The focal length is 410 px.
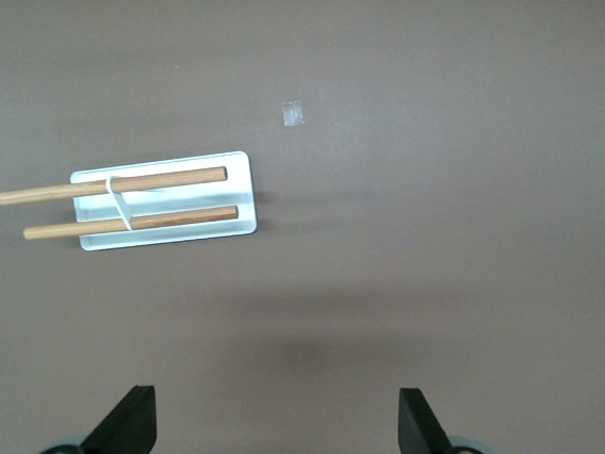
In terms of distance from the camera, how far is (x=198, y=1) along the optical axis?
0.53 metres

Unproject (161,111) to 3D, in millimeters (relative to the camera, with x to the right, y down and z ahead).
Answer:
(-184, -151, 543)

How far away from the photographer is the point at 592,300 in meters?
0.52

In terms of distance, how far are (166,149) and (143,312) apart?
222 millimetres

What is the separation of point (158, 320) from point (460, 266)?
0.41 meters

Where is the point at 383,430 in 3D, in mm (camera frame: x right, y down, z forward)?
(110, 273, 545)

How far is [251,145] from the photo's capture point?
0.54 m

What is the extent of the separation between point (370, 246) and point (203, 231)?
21.7 centimetres

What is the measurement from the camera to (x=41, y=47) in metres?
0.55

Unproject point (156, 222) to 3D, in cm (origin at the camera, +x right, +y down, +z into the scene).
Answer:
(-16.0, -0.5, 45.1)

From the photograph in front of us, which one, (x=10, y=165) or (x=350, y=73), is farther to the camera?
(x=10, y=165)

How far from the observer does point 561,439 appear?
529 mm

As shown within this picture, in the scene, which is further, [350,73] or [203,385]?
[203,385]

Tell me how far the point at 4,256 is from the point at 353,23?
0.56 meters

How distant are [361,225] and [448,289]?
0.14 meters

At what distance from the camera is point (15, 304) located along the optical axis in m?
0.57

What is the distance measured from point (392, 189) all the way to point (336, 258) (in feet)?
0.38

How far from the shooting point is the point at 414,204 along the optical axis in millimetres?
526

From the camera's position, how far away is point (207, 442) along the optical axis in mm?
563

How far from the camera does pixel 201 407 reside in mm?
561
